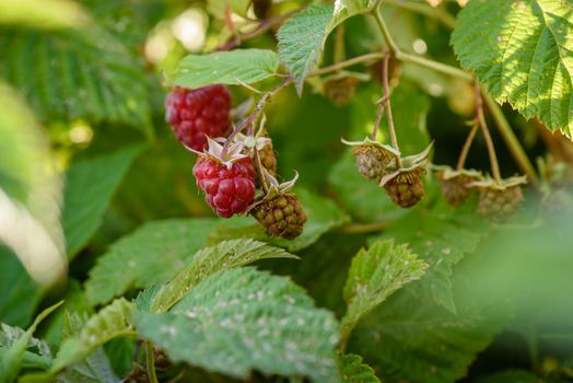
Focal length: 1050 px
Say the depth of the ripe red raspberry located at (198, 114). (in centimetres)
32.4 centimetres
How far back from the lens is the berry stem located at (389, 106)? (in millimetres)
315 millimetres
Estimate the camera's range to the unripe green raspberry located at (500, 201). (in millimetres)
323 millimetres
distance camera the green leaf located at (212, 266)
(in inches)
11.1 inches
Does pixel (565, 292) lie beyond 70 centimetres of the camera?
No
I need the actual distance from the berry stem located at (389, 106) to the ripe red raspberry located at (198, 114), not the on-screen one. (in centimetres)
5.9 centimetres
